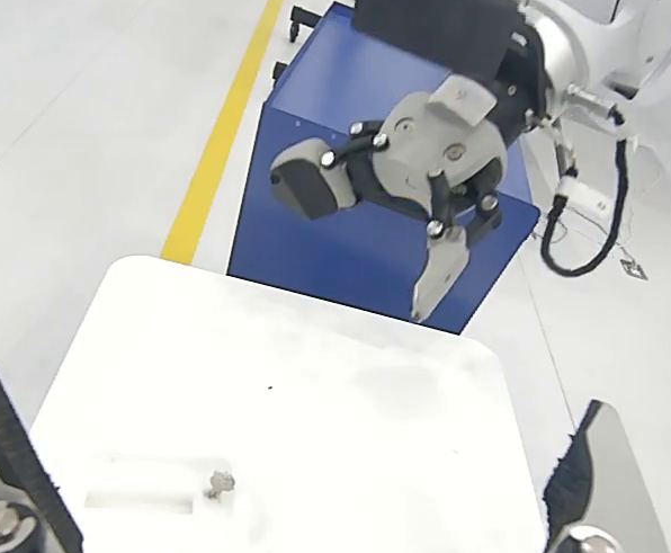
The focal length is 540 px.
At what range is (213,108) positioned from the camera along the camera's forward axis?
2482mm

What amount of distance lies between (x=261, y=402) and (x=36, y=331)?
3.213 ft

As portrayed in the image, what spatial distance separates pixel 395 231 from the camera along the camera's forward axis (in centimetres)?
81.2

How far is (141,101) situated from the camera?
2.342 meters

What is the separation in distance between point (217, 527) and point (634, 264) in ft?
9.068

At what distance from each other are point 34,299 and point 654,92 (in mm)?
1461

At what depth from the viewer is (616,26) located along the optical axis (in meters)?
0.329

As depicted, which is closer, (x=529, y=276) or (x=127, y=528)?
(x=127, y=528)

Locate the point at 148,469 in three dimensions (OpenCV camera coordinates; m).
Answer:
(-0.182, 0.184, 0.491)

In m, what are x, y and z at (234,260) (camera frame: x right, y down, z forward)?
(-0.163, -0.025, 0.885)

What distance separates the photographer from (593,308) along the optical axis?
2310 millimetres

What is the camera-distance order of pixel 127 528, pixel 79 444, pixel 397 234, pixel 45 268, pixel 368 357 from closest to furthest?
1. pixel 127 528
2. pixel 79 444
3. pixel 368 357
4. pixel 397 234
5. pixel 45 268

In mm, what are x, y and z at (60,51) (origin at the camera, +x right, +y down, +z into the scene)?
(-1215, -993, 2477)

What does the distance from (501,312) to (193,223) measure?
3.853 feet

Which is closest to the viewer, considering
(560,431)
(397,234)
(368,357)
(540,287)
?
(368,357)

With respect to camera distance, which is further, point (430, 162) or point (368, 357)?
point (368, 357)

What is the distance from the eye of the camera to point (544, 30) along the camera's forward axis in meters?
0.322

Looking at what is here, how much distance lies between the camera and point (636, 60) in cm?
35.3

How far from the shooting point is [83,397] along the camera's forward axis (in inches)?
22.19

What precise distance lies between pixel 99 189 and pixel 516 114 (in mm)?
1774

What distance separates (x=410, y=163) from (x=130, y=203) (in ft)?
5.577

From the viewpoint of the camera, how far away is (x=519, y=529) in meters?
0.611

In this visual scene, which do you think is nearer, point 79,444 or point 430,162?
point 430,162
